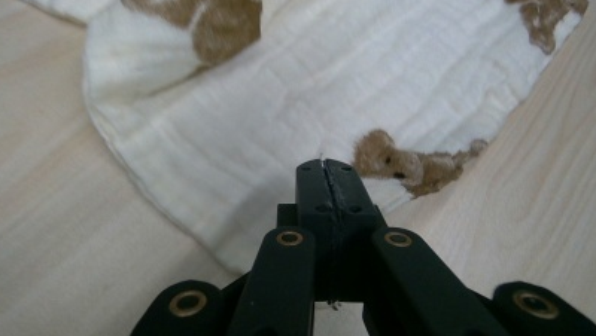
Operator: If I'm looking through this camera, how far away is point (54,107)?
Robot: 12.5 cm
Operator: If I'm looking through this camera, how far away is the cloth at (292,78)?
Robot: 14.7 cm
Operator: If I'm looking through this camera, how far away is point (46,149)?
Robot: 11.8 cm
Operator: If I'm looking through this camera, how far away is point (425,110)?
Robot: 15.1 cm
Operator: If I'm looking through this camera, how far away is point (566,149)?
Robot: 15.5 cm
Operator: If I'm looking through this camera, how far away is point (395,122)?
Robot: 14.6 cm
